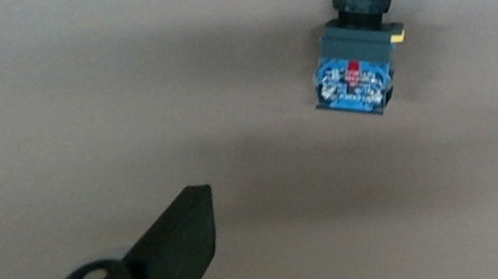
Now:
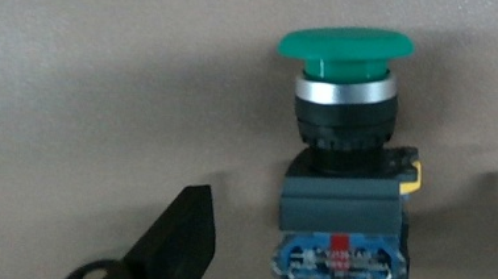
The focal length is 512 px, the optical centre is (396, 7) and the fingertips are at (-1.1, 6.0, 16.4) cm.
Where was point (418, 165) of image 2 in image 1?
[403, 29]
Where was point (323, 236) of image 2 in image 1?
[344, 62]
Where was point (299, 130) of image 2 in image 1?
[333, 3]
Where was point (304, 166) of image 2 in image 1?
[335, 24]
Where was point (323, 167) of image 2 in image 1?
[346, 24]
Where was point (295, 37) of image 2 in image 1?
out of view
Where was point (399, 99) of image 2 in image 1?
out of view
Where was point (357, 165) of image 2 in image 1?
[367, 25]
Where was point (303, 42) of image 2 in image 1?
out of view
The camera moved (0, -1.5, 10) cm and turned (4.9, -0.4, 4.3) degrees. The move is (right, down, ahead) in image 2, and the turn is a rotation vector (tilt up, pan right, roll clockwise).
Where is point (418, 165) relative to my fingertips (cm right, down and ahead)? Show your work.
Same point in image 1: (403, 29)
Lens distortion: small
With the camera's turn undone = (403, 29) rotated by (-4.9, 0.4, -4.3) degrees = (410, 72)
Shift in y = 72 - 165 = -93 px
Pixels from centre = 72 - 7 = 65 px
Depth = (focal length × move down - pixels from centre × move ahead) / shift = (512 × (-1.5) - 65 × 10) / (-93) = (-768 - 650) / (-93) = -1418 / (-93) = 15.2 cm
Right of the camera = (x - centre x) × depth / focal length = (418 - 396) × 15.2 / 512 = 0.7 cm
Down from the camera = (y - centre y) × depth / focal length = (165 - 7) × 15.2 / 512 = 4.7 cm
Offset = (right, down, depth) - fingertips = (0.7, 4.7, 15.2) - (-1.1, 6.0, 16.4) = (1.8, -1.3, -1.2) cm
Between the fingers? maybe
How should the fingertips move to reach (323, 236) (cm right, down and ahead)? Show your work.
Same point in image 1: (344, 62)
Lens distortion: small
With the camera's turn undone = (344, 62) rotated by (-4.9, 0.4, -4.3) degrees = (353, 110)
Shift in y = 110 - 236 = -126 px
Pixels from centre = 110 - 7 = 103 px
Depth = (focal length × move down - pixels from centre × move ahead) / shift = (512 × (-1.5) - 103 × 10) / (-126) = (-768 - 1030) / (-126) = -1798 / (-126) = 14.3 cm
Right of the camera = (x - centre x) × depth / focal length = (323 - 396) × 14.3 / 512 = -2.0 cm
Down from the camera = (y - centre y) × depth / focal length = (236 - 7) × 14.3 / 512 = 6.4 cm
Offset = (right, down, depth) - fingertips = (-2.0, 6.4, 14.3) - (-1.1, 6.0, 16.4) = (-0.9, 0.4, -2.1) cm
Between the fingers? yes
